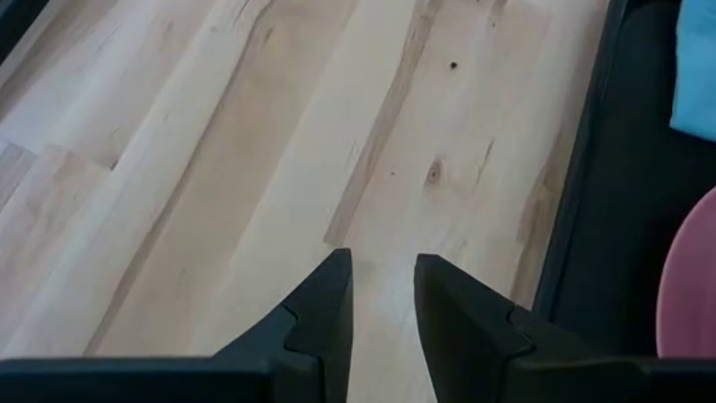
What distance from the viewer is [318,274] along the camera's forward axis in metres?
0.089

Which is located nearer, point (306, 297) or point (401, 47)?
point (306, 297)

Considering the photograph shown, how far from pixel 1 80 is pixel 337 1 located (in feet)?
0.733

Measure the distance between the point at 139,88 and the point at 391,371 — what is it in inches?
9.21

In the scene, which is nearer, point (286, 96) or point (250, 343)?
point (250, 343)

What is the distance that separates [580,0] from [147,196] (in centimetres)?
34.0

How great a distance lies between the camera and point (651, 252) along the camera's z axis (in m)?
0.279

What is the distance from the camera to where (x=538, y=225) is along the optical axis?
0.278 metres

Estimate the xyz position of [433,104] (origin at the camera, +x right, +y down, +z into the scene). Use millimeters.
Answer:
(50, -65, 291)

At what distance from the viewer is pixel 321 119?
279 millimetres

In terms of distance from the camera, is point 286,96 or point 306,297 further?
point 286,96

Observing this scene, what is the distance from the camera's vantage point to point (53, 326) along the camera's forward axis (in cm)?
23.2

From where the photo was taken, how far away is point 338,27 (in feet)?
0.977

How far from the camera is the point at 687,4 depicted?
315 mm

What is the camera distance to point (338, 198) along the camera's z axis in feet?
0.876

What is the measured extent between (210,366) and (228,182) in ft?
0.780

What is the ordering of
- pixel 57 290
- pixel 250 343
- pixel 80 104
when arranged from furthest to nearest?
pixel 80 104, pixel 57 290, pixel 250 343

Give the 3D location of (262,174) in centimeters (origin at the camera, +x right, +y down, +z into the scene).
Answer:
(-5.9, -1.7, 26.5)

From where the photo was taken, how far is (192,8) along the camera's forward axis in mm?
289

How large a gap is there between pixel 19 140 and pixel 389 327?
250 mm

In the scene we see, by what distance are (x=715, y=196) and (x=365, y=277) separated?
0.735ft

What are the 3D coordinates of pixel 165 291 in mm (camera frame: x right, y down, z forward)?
(-110, 51, 242)

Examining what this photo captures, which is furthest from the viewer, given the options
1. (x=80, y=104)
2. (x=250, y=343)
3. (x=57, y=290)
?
(x=80, y=104)
